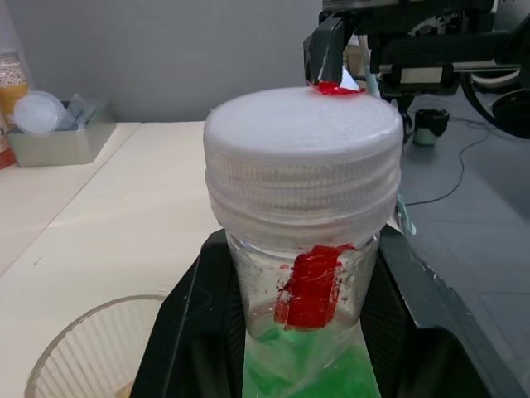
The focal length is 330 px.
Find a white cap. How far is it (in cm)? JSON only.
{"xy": [302, 162], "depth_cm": 5.0}
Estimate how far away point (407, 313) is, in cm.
5.6
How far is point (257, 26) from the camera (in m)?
0.573
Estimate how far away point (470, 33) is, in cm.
14.9
